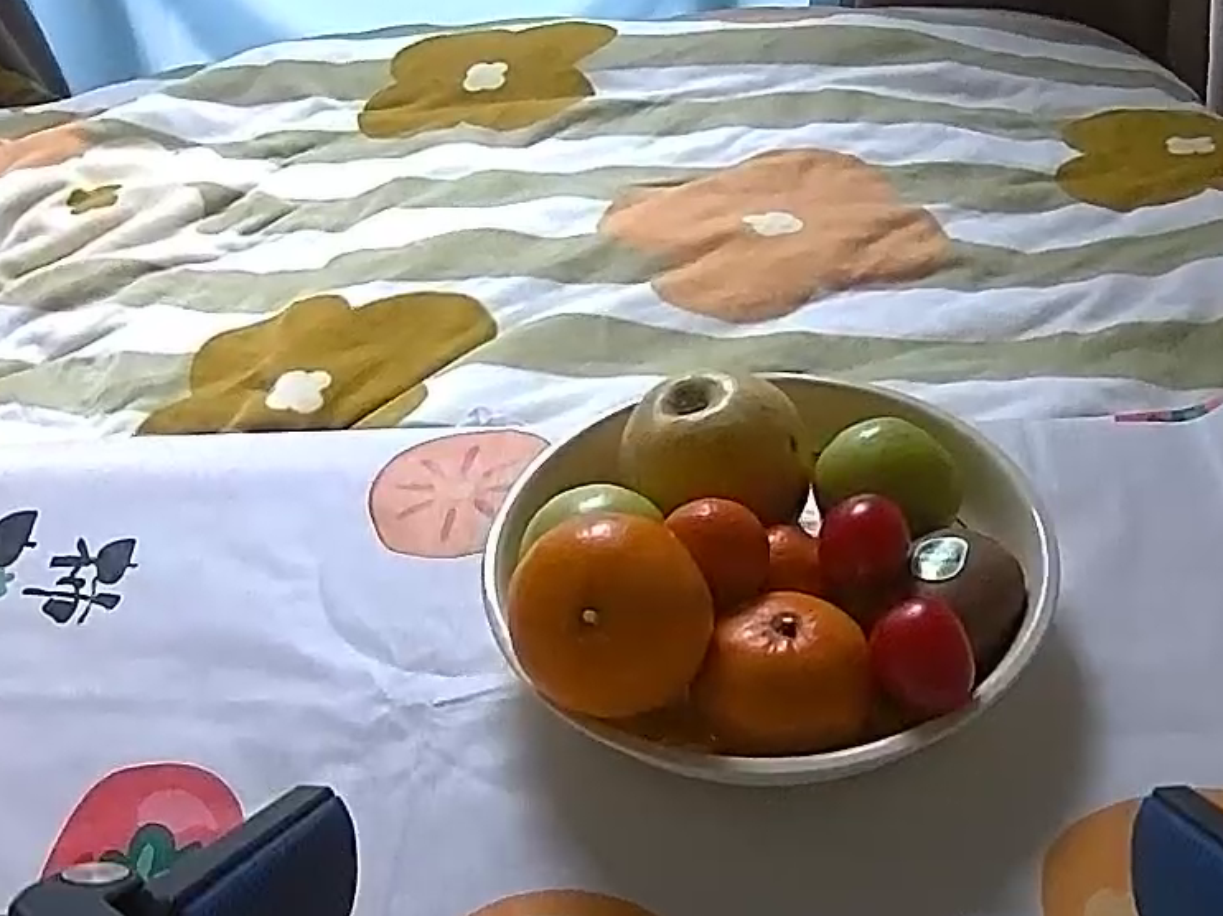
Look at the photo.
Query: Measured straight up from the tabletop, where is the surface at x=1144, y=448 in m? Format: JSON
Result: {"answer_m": 0.000}
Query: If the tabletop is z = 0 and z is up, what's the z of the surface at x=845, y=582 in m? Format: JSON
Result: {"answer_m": 0.044}
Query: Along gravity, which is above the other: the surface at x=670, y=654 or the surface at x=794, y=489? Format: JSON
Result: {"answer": "surface at x=670, y=654"}
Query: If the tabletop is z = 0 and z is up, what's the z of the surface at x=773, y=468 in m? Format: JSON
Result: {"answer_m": 0.048}
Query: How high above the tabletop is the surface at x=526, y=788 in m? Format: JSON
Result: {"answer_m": 0.000}
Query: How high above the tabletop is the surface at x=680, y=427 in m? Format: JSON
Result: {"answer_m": 0.061}
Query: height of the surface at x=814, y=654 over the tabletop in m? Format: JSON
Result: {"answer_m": 0.049}
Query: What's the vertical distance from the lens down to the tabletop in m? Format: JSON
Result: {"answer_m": 0.332}
